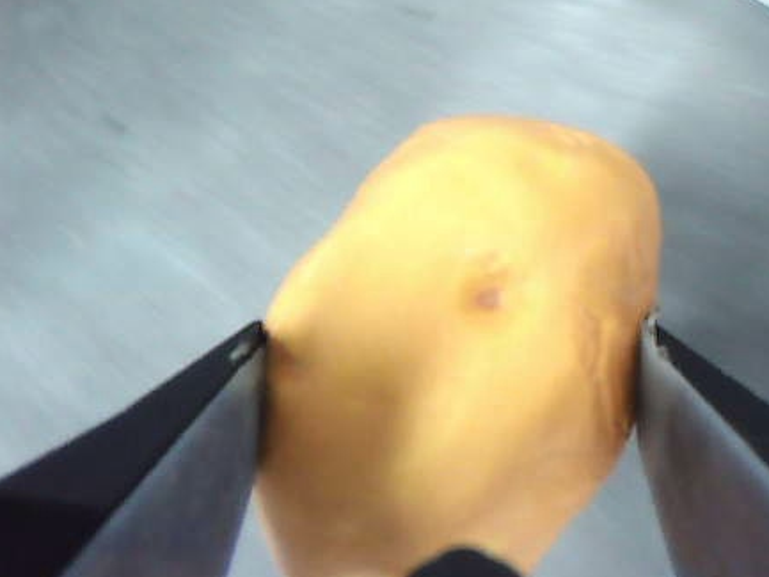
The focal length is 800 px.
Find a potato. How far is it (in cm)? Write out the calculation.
Location: (455, 332)
Edge pixels: (268, 360), (632, 376)
Size in the image = √((632 - 268)² + (376 - 360)²) = 364 px
Actual size ≈ 5.6 cm
Distance from the camera = focal length × actual size / size in the image = 800 × 5.6 / 364 = 12.3 cm
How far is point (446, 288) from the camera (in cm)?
11.8
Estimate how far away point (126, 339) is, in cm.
28.3
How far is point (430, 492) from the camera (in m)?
0.107
